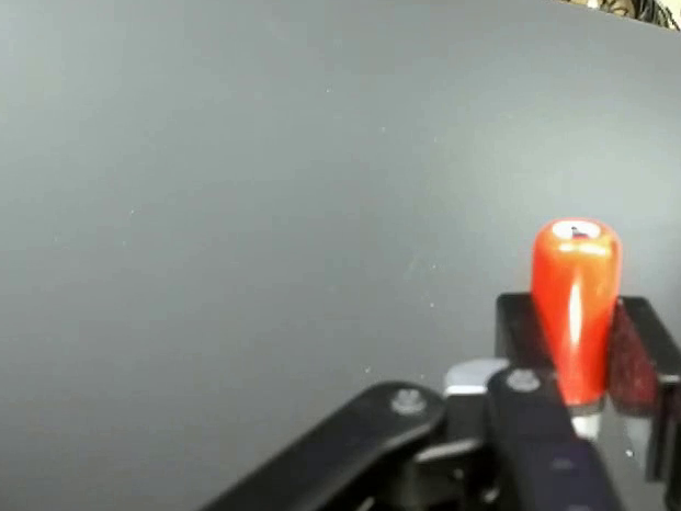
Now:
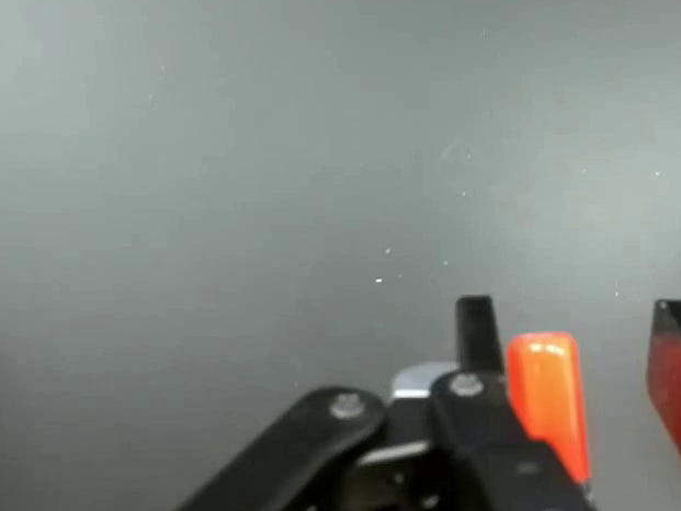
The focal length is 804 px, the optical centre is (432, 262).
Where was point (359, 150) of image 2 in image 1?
[329, 273]
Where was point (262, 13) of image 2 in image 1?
[221, 144]
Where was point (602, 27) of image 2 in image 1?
[547, 120]
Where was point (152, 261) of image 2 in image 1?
[149, 408]
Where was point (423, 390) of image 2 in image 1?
on the gripper
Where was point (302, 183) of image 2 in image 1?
[279, 313]
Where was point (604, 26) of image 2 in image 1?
[549, 118]
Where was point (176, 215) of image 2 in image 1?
[164, 360]
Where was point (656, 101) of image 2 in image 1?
[603, 189]
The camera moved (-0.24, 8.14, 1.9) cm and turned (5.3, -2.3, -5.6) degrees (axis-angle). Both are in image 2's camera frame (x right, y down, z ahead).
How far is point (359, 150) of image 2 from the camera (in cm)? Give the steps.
Match in image 1: (329, 273)
Lens distortion: small
Corrected for the turn = (329, 273) rotated by (-5.3, 2.3, 5.6) degrees = (357, 339)
Parallax in y = 339 − 150 = 189 px
Pixels from centre = 339 − 262 = 77 px
Depth = (focal length × move down − pixels from centre × move ahead) / parallax = (804 × 8.14 − 77 × 1.9) / 189 = (6544.56 − 146.3) / 189 = 6398.26 / 189 = 33.9 cm
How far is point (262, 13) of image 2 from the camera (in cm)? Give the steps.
Match in image 1: (221, 144)
Lens distortion: small
Corrected for the turn = (221, 144) rotated by (-5.3, 2.3, 5.6) degrees = (266, 202)
Parallax in y = 202 − 13 = 189 px
Pixels from centre = 202 − 262 = -60 px
Depth = (focal length × move down − pixels from centre × move ahead) / parallax = (804 × 8.14 − (-60) × 1.9) / 189 = (6544.56 − (-114)) / 189 = 6658.56 / 189 = 35.2 cm
